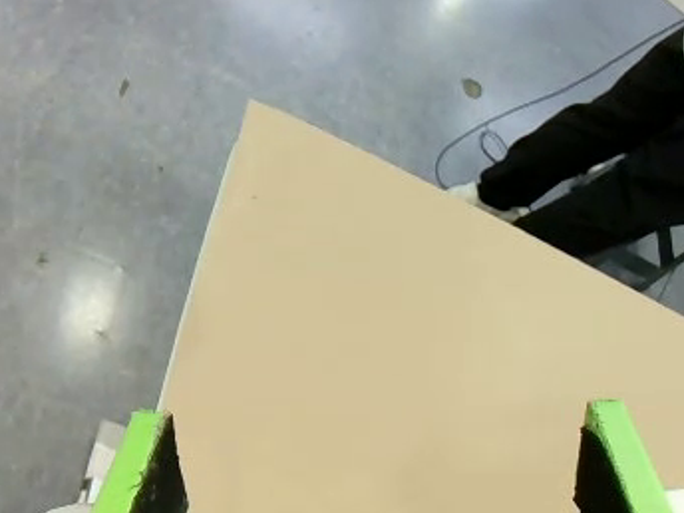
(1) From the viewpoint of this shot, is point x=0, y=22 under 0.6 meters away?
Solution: no
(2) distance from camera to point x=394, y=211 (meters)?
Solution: about 0.565 meters
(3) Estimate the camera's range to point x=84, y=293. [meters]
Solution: about 1.258 meters
